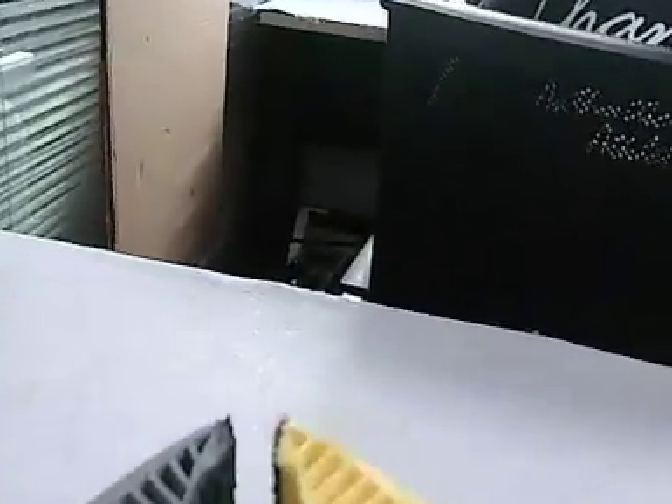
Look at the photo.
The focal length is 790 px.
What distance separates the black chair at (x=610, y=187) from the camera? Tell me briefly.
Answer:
20.7 inches.
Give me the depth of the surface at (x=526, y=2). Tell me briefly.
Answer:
Estimated at 31.8 inches.
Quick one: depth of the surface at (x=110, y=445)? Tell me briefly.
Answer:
14.7 inches from the camera.
